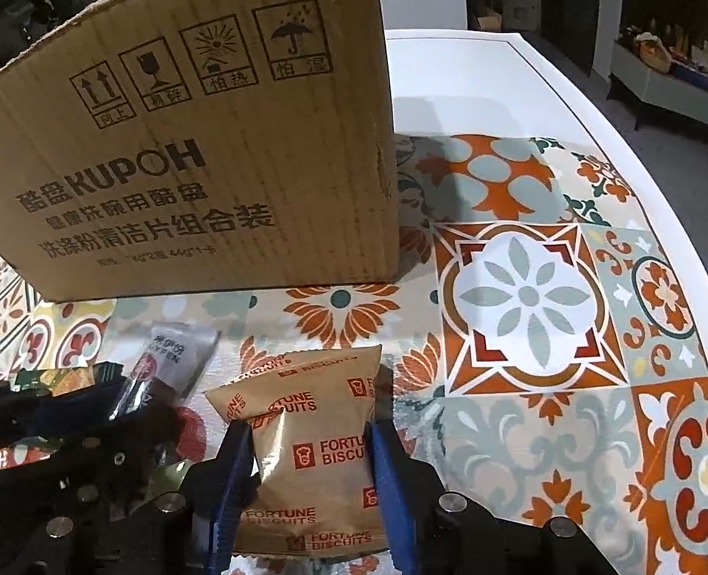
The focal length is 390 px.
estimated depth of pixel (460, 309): 17.3 cm
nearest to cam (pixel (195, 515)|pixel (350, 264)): pixel (195, 515)
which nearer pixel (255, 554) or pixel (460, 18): pixel (255, 554)
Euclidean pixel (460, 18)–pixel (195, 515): 137.2 cm
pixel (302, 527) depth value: 10.2 cm
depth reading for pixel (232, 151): 11.8 cm
